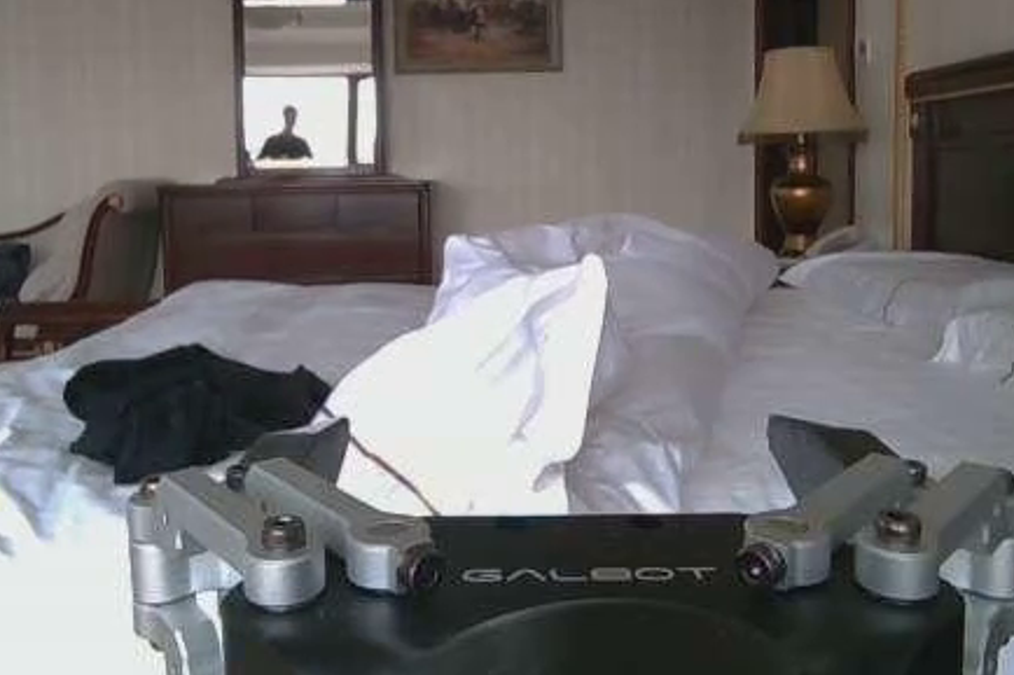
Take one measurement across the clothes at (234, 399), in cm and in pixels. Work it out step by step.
Real size ≈ 29.5 cm
Edge pixels: (86, 428), (325, 383)
Size in the image = sqrt((325 - 86)^2 + (428 - 383)^2) = 243 px
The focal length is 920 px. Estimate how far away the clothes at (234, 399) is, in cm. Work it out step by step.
Depth = focal length * real size / size in the image = 920 * 29.5 / 243 = 111.7 cm
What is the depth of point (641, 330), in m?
1.279
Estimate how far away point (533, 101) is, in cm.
443.9
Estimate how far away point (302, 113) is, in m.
4.357
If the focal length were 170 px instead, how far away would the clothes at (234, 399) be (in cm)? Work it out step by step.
Depth = focal length * real size / size in the image = 170 * 29.5 / 243 = 20.6 cm
